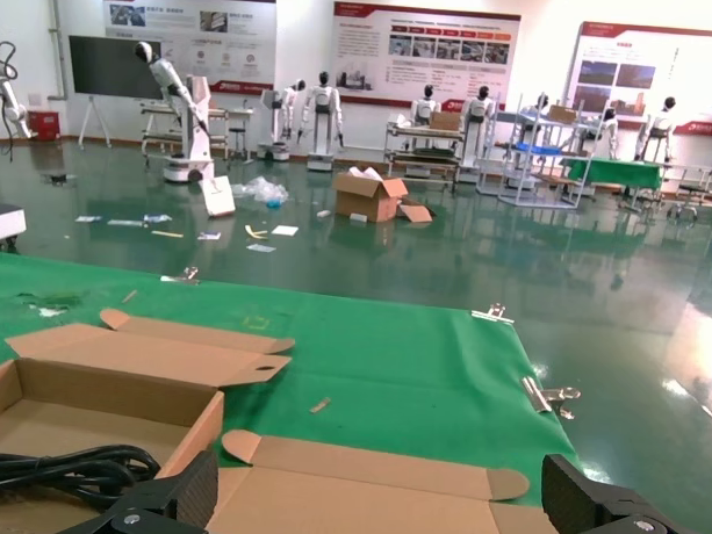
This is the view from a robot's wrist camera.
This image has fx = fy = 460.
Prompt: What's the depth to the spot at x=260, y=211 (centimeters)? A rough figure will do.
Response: Around 456 centimeters.

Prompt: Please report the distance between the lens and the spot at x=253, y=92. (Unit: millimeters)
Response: Maybe 6179 millimeters.

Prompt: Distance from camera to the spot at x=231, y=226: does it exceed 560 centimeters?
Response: No.

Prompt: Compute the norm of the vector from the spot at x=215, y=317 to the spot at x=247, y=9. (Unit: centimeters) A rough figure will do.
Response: I get 628 centimeters.

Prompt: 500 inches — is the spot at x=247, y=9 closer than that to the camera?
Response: Yes.

